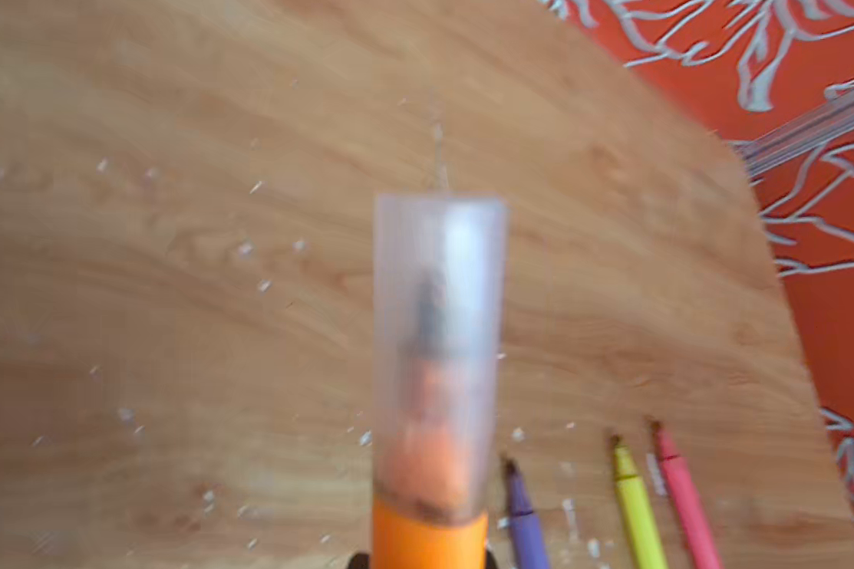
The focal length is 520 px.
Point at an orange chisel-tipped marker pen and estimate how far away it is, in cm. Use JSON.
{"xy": [440, 235], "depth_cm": 5.5}
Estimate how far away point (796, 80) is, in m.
0.66
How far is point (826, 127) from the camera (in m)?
0.70
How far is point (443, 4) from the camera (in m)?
0.40
